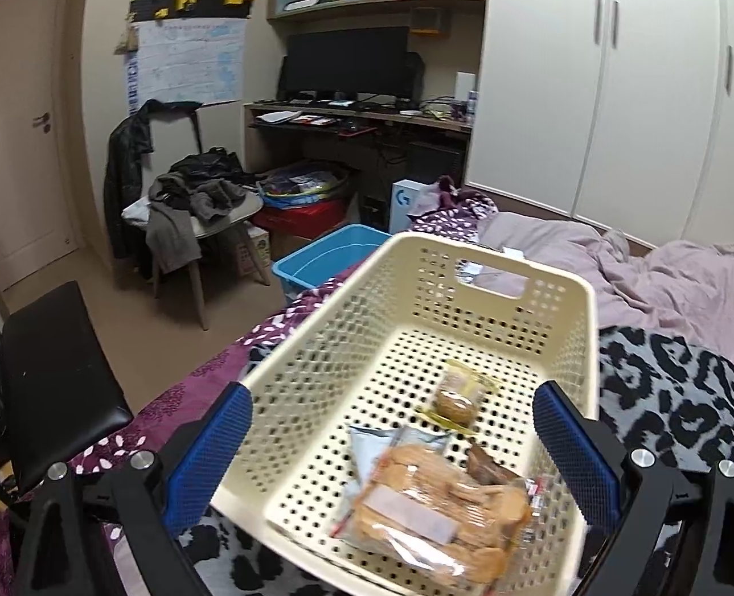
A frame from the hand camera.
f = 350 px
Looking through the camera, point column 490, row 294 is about 0.323m away.
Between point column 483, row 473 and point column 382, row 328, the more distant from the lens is point column 382, row 328.
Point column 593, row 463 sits 0.065m from the camera.
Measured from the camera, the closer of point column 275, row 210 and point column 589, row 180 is point column 589, row 180.
